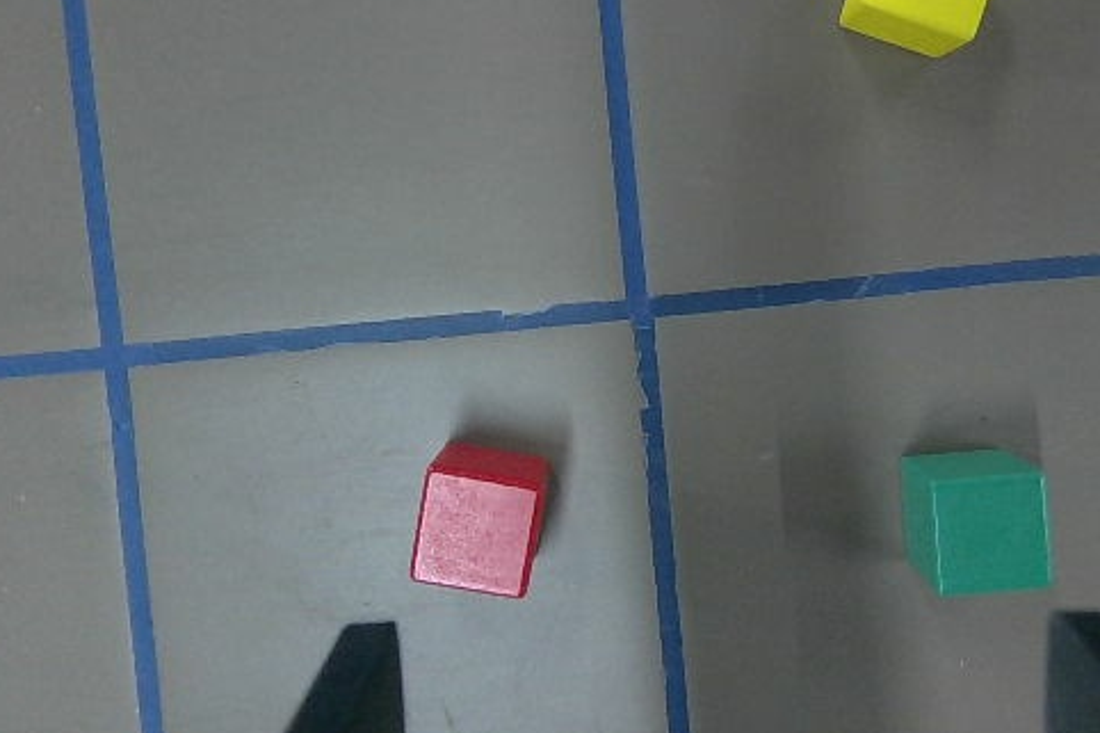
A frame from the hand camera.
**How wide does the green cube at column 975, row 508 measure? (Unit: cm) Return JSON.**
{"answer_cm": 6}

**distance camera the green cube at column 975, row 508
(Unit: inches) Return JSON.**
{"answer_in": 17}

